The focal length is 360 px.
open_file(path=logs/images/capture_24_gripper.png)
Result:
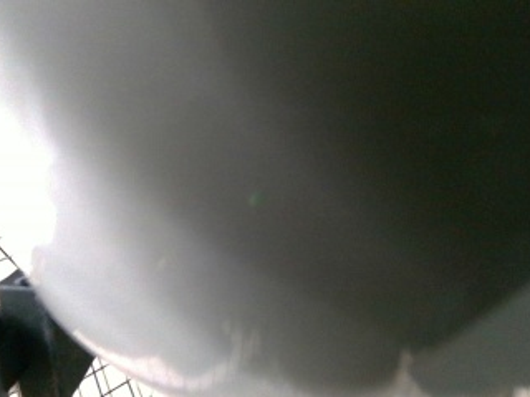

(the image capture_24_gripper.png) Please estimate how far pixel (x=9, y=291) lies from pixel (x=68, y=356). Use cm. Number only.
1.8
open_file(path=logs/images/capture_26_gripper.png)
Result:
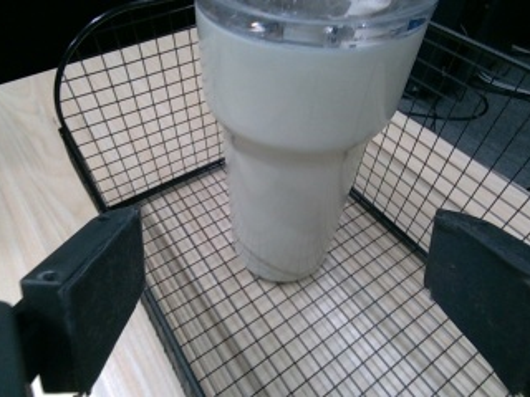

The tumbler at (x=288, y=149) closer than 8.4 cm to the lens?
no
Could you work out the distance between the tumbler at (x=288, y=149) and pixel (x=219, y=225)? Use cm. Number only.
17.0
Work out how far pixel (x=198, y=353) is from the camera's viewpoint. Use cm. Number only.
24.4
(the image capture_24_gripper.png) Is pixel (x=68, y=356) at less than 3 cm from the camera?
no
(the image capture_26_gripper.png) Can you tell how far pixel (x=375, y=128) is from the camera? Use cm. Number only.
16.3
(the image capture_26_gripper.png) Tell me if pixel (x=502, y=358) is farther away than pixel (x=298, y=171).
no
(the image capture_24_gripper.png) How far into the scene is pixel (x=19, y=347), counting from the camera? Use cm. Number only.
6.7
